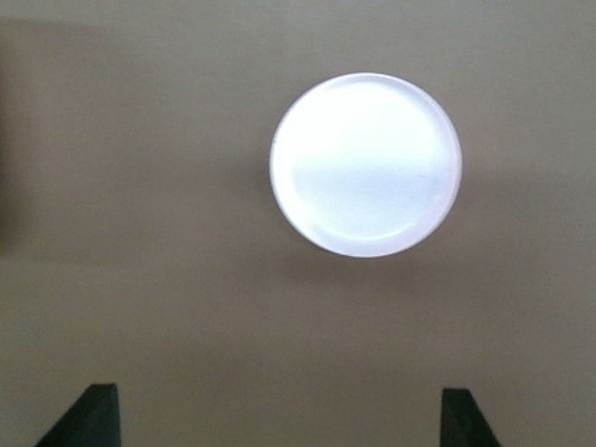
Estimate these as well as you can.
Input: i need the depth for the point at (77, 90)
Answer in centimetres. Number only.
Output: 57.3
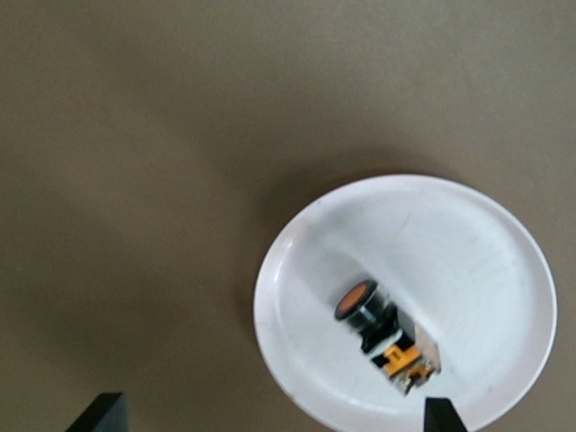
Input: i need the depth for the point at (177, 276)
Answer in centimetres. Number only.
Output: 34.9
